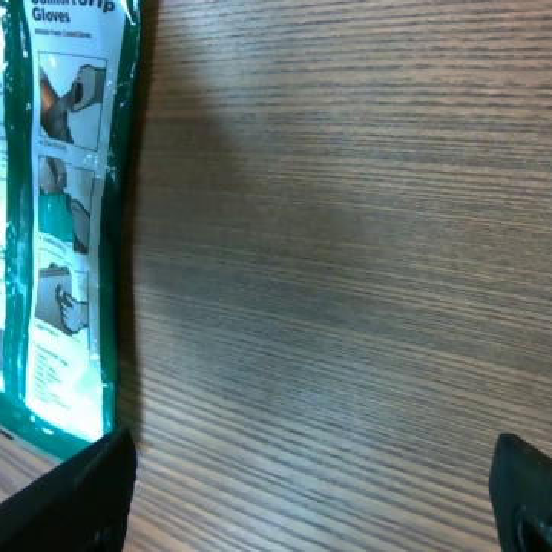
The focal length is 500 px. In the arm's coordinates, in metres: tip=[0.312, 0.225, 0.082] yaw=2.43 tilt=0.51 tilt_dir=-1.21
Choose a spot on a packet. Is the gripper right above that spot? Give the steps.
Packet: at (39, 62)
Spot straight below the gripper: (430, 328)
Offset right in the picture ≈ -0.184 m
Offset up in the picture ≈ 0.105 m
Picture right, in the arm's axes = (cos(yaw), sin(yaw)) = (cos(2.43), sin(2.43)) = (-0.757, 0.653)
Picture up, in the arm's axes = (-sin(yaw), cos(yaw)) = (-0.653, -0.757)
Move = offset right * picture right + offset up * picture up = -0.184 * (-0.757, 0.653) + 0.105 * (-0.653, -0.757) = (0.071, -0.200) m
New position = tip + move = (0.312, 0.225) + (0.071, -0.200) = (0.383, 0.025) m
Length of the move = sqrt(0.071^2 + (-0.200)^2) = 0.212 m
Lined up (within 0.02 m)? 0.212 >= 0.02, so no
